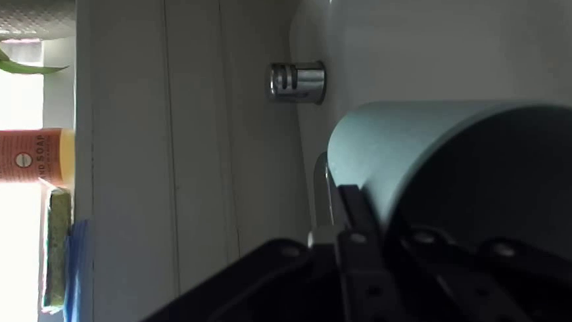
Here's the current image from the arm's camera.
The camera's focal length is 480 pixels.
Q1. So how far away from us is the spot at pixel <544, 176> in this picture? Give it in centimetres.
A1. 17.2

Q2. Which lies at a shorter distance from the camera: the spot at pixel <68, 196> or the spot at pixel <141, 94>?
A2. spot at pixel <68, 196>

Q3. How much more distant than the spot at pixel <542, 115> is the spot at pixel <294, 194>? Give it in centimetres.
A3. 41.1

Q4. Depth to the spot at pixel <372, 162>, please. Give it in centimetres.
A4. 16.2

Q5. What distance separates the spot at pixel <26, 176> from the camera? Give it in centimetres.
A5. 53.3

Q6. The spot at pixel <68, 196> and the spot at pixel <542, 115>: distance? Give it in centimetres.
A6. 47.3

